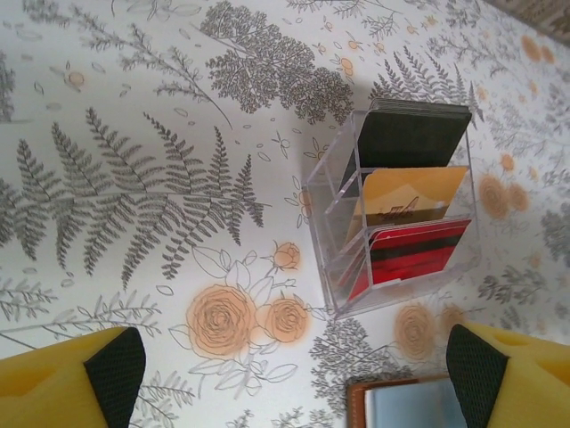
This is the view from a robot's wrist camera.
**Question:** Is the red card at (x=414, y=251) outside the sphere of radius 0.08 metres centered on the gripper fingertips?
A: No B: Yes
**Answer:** B

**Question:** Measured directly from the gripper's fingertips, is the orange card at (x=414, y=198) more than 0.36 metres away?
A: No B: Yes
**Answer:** A

